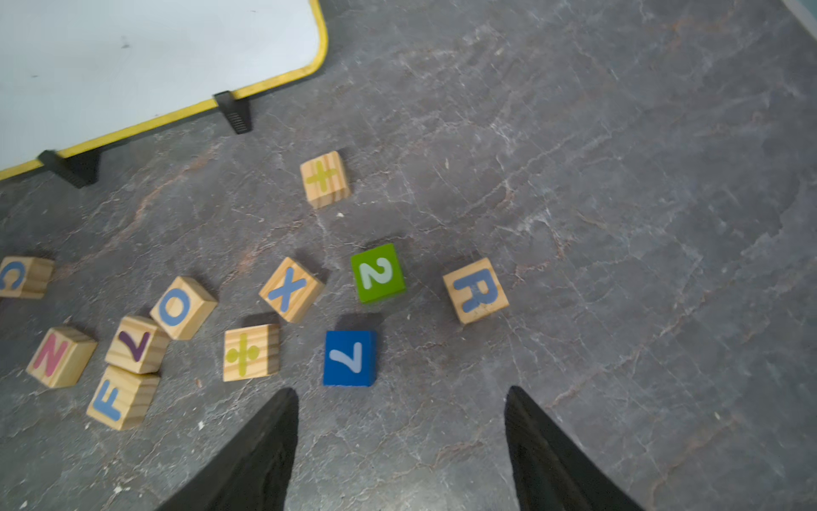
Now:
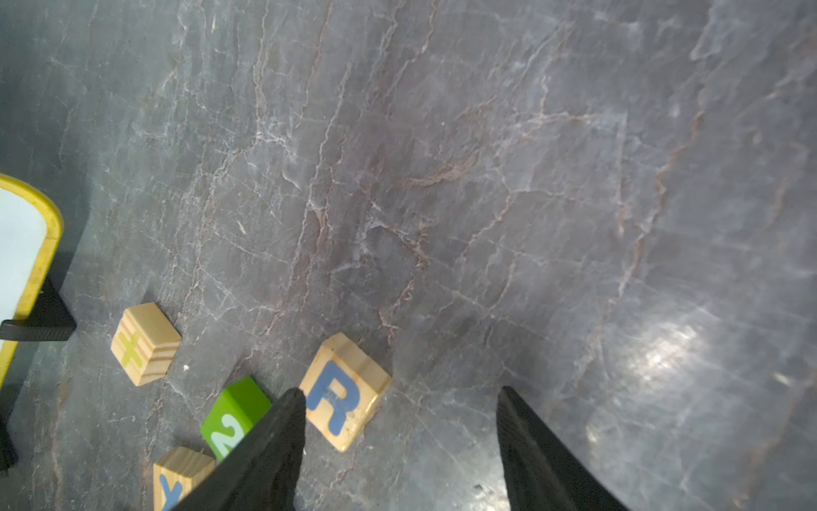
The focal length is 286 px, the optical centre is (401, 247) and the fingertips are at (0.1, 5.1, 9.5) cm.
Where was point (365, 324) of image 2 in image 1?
[502, 267]
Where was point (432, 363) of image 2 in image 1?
[535, 312]
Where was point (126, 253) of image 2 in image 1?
[337, 117]
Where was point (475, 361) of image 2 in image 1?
[563, 325]
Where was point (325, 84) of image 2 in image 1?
[553, 132]
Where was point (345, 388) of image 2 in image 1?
[488, 289]
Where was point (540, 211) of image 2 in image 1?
[640, 272]
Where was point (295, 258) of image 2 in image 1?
[476, 204]
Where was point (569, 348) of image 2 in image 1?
[621, 347]
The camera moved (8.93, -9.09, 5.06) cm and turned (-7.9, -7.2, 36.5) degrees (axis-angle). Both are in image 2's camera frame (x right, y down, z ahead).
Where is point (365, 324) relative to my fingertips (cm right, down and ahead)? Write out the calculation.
In image 1: (502, 267)
Lens distortion: small
Without the rotation = (502, 267) rotated by (7.9, 7.2, -36.5) degrees = (523, 150)
Shift in y = 150 - 324 = -174 px
Pixels from centre = 150 - 247 = -97 px
Depth = (focal length * move down - pixels from centre * move ahead) / shift = (286 * (-9.09) - (-97) * 5.06) / (-174) = (-2599.74 - (-490.82)) / (-174) = -2108.92 / (-174) = 12.1 cm
Right of the camera: about -1.6 cm
Down from the camera: about 3.0 cm
Offset = (right, down, depth) - fingertips = (-1.6, 3.0, 12.1) - (0.1, 5.1, 9.5) = (-1.7, -2.1, 2.6) cm
Would closing now pinch that exact spot? no
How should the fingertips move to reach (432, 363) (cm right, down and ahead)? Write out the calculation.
In image 1: (535, 312)
Lens distortion: small
Without the rotation = (535, 312) rotated by (7.9, 7.2, -36.5) degrees = (581, 167)
Shift in y = 167 - 363 = -196 px
Pixels from centre = 167 - 247 = -80 px
Depth = (focal length * move down - pixels from centre * move ahead) / shift = (286 * (-9.09) - (-80) * 5.06) / (-196) = (-2599.74 - (-404.8)) / (-196) = -2194.94 / (-196) = 11.2 cm
Right of the camera: about 1.2 cm
Down from the camera: about 4.2 cm
Offset = (right, down, depth) - fingertips = (1.2, 4.2, 11.2) - (0.1, 5.1, 9.5) = (1.1, -0.9, 1.7) cm
Would closing now pinch that exact spot? no
